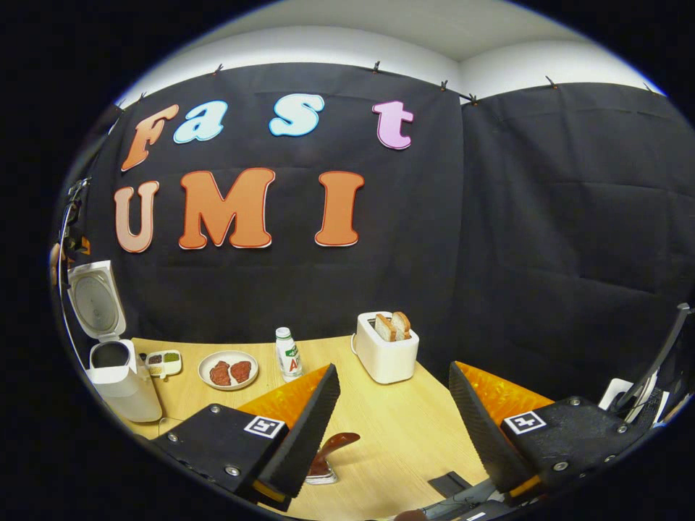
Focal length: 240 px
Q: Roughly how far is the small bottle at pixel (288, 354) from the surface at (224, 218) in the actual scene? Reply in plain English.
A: Around 55.3 centimeters, point to point.
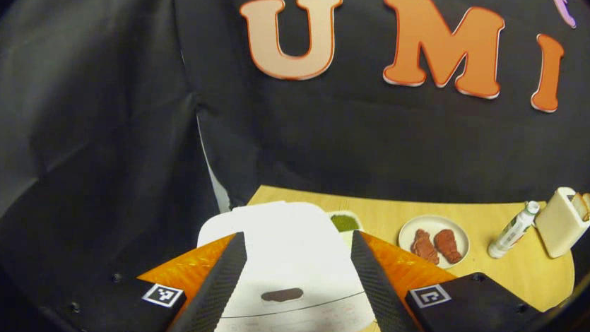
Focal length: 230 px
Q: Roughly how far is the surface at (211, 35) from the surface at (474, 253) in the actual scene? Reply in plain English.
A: Around 115.5 centimeters, point to point.
